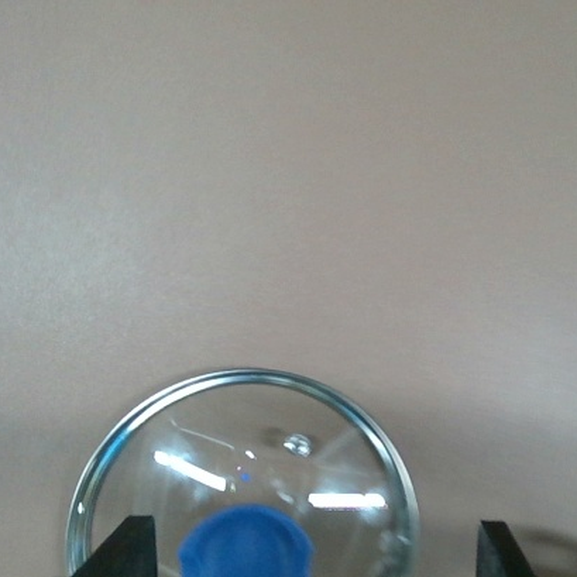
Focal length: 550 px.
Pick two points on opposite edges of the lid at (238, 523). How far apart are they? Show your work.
Real size ≈ 17.7 cm
Edges: (69, 523), (418, 523)
Apparent size = 418 - 69 = 349 px
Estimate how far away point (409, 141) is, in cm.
29.9
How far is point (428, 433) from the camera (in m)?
0.30
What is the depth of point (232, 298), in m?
0.28
